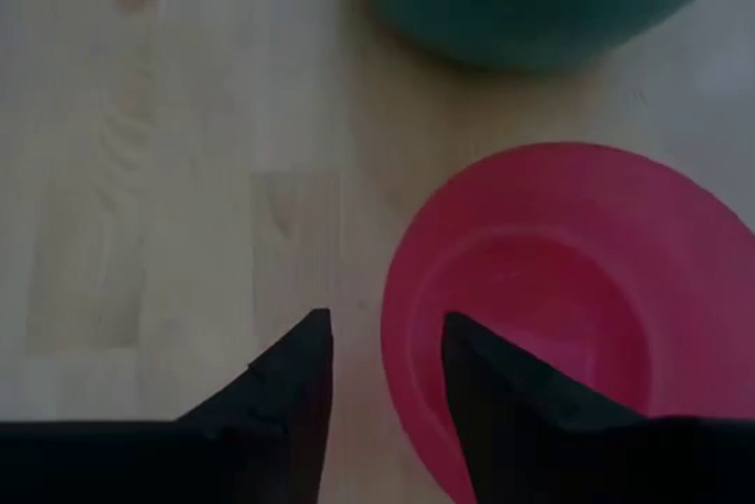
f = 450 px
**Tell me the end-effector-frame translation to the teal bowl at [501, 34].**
4.5cm right, 7.2cm up, 7.7cm forward

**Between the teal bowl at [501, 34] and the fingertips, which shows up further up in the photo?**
the teal bowl at [501, 34]

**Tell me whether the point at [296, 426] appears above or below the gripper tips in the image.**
below

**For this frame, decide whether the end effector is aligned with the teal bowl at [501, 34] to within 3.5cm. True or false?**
false

